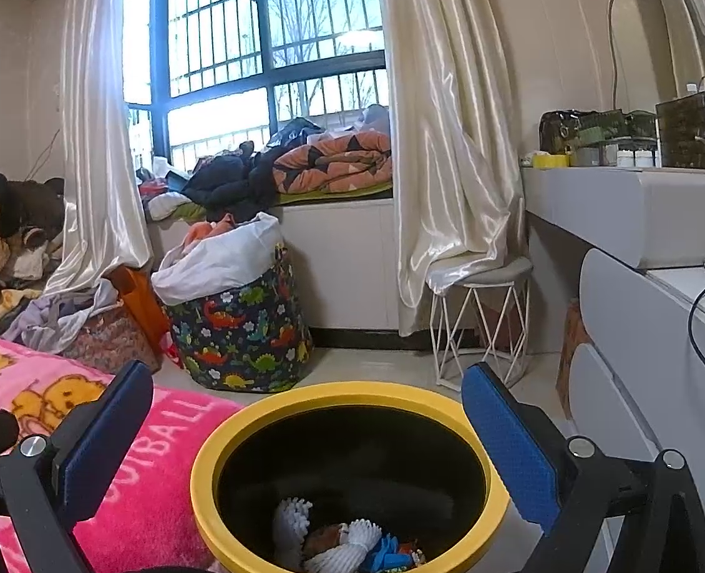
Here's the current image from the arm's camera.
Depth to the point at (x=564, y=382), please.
About 3.5 ft from the camera.
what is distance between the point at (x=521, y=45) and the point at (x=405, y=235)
Around 2.9 ft.
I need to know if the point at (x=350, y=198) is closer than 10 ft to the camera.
Yep
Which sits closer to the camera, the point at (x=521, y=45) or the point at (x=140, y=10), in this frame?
The point at (x=521, y=45), it seems.
